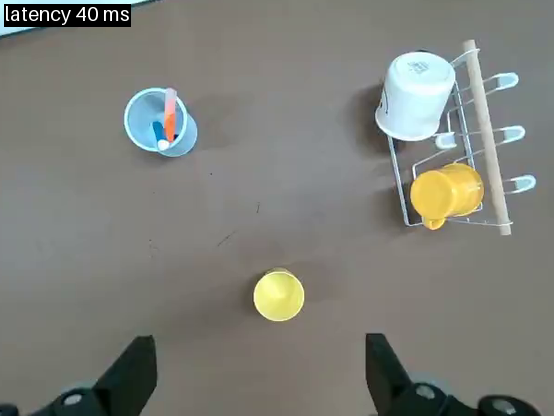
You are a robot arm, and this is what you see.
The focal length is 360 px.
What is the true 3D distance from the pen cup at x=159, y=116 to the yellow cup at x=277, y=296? The segment joining the pen cup at x=159, y=116 and the yellow cup at x=277, y=296 has a length of 354 mm.
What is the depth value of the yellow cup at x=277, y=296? The yellow cup at x=277, y=296 sits 608 mm from the camera.
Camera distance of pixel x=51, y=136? Measured from the camera, pixel x=51, y=136 is 611 mm away.
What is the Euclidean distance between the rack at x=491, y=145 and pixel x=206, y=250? Measured point to point, the rack at x=491, y=145 and pixel x=206, y=250 are 453 mm apart.
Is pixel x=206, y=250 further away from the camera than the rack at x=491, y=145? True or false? True.
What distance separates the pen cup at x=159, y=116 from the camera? The distance from the camera to the pen cup at x=159, y=116 comes out to 571 mm.
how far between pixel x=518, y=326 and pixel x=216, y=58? The real-world distance between pixel x=518, y=326 and pixel x=216, y=58 is approximately 705 mm.
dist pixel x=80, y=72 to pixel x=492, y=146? A straight line from pixel x=80, y=72 to pixel x=492, y=146 would be 644 mm long.
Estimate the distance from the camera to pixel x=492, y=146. Pixel x=492, y=146 sits 439 mm from the camera.
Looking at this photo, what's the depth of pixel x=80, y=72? The depth of pixel x=80, y=72 is 608 mm.
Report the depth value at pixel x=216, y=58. The camera is separated from pixel x=216, y=58 by 606 mm.
